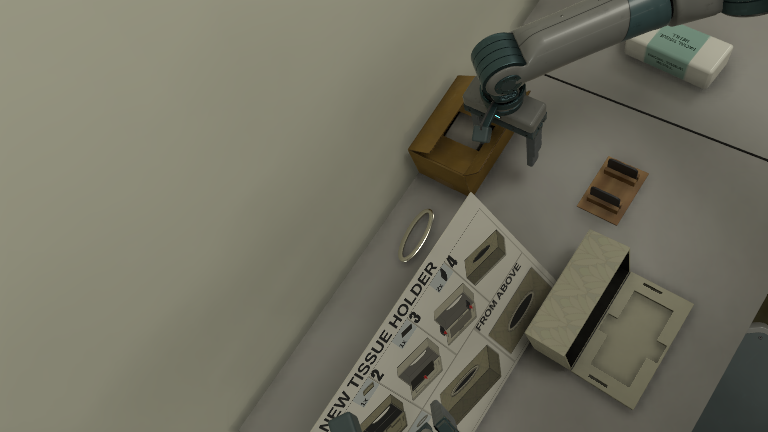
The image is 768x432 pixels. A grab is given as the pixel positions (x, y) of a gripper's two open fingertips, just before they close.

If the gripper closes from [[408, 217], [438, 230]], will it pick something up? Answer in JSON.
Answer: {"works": true}

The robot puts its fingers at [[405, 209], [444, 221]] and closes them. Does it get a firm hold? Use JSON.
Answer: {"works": false, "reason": "off_balance"}

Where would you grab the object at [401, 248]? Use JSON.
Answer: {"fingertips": [[401, 229], [431, 241]]}

